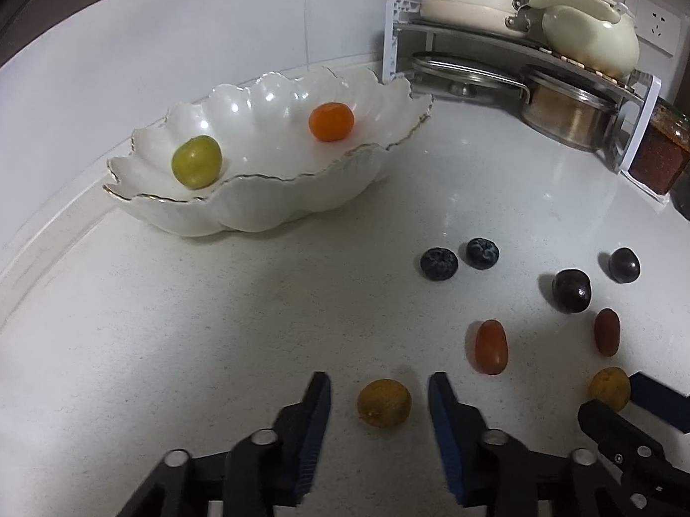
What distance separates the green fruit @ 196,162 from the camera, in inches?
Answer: 8.1in
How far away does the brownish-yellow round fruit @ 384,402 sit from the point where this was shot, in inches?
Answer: 4.9in
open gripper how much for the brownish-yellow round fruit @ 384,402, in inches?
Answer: 0.9in
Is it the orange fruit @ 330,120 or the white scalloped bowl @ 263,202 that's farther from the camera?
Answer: The orange fruit
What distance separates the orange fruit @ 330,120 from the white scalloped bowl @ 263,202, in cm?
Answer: 16.4cm
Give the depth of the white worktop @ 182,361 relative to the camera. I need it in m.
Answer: 0.147m
